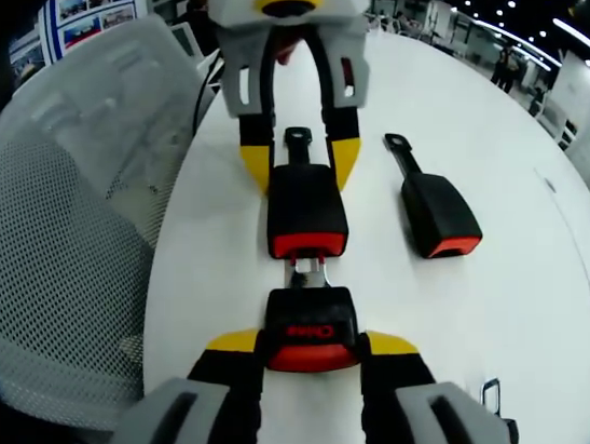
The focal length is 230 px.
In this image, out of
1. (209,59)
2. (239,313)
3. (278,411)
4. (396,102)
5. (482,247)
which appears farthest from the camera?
(209,59)

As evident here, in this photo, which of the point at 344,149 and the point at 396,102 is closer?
the point at 344,149

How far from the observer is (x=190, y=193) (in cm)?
18.6

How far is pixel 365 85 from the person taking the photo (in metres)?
0.123

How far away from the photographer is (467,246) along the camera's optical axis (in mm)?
134

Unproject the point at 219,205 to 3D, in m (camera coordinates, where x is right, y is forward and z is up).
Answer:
(-0.061, 0.177, 0.013)

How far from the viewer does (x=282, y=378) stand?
10.7 cm

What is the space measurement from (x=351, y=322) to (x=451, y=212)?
110 mm

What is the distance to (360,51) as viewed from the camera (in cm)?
10.8

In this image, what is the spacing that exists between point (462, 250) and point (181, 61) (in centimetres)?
40.4

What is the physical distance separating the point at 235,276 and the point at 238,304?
1.9cm

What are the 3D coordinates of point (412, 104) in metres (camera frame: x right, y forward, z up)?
(0.192, 0.305, 0.198)

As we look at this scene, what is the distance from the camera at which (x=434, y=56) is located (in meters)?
0.700

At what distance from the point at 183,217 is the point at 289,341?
13.0 centimetres

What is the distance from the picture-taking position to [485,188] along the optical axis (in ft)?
0.648

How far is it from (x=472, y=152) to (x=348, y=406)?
1.091ft

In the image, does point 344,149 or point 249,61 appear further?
point 344,149

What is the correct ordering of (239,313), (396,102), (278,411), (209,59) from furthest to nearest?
(209,59) > (396,102) > (239,313) > (278,411)

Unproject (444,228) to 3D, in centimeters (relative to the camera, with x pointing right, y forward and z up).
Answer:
(10.2, 13.1, -0.3)

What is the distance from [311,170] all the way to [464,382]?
0.193 m

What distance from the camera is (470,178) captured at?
205 mm

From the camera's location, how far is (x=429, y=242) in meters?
0.137

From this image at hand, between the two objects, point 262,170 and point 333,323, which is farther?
point 262,170
